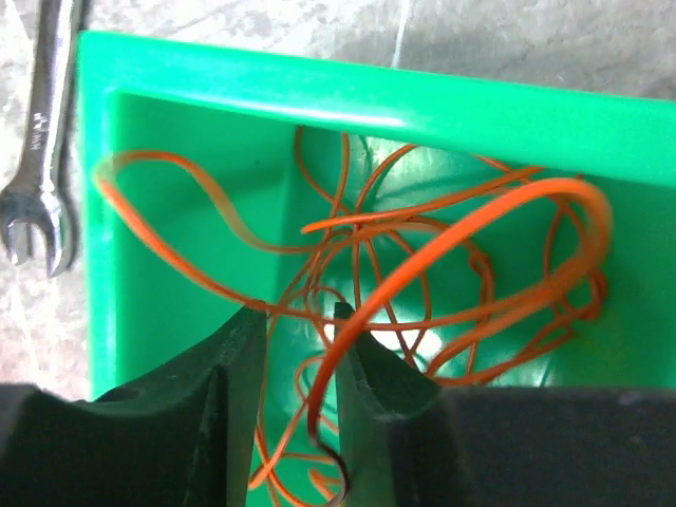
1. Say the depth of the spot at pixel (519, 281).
142 mm
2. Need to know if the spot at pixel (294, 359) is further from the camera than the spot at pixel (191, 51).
yep
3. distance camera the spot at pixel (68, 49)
182 mm
